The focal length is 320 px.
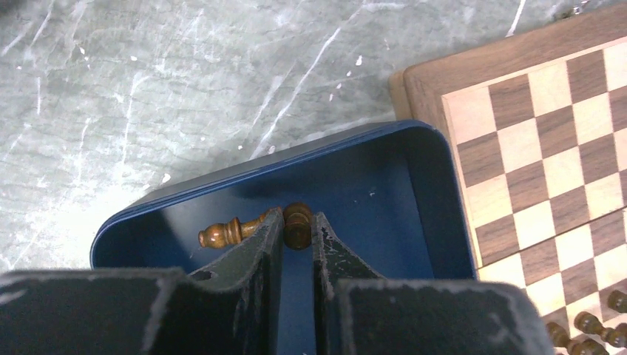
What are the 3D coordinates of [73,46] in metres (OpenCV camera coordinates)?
(-0.135, -0.075, 0.178)

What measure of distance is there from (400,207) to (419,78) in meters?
0.088

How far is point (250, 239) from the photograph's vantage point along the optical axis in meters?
0.106

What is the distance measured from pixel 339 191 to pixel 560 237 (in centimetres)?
16.6

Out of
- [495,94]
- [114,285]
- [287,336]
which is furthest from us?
[287,336]

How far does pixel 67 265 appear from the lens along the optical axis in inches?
7.59

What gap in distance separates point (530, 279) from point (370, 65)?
0.192 meters

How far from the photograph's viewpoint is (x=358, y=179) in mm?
218

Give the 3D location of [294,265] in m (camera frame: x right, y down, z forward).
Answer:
(-0.012, 0.059, 0.219)

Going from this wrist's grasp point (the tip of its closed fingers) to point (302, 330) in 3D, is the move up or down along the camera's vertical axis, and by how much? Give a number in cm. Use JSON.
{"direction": "down", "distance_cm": 9.0}

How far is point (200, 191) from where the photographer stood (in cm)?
14.6

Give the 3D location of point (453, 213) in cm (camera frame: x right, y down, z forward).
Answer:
(8.1, 1.9, 18.2)

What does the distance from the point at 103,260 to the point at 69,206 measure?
0.065 m

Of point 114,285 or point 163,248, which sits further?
point 163,248

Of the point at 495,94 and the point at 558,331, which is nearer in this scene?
the point at 495,94

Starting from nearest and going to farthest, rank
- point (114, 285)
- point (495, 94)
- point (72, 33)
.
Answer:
point (114, 285)
point (72, 33)
point (495, 94)

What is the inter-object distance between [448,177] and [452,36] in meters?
0.111

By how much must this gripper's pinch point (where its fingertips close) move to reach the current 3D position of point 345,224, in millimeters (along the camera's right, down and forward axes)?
(29, 14, 72)

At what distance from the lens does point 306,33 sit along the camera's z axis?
201mm

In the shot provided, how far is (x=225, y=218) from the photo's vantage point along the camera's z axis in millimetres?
205

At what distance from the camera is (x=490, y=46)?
0.200m

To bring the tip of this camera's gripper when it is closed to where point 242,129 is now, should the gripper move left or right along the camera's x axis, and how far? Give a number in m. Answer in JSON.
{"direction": "left", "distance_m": 0.038}

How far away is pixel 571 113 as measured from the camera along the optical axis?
21.8 cm

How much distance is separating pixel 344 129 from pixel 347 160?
0.020 m

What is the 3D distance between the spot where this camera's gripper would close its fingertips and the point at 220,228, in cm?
3.9

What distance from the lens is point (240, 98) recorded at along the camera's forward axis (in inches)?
7.83

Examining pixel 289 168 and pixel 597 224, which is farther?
pixel 597 224
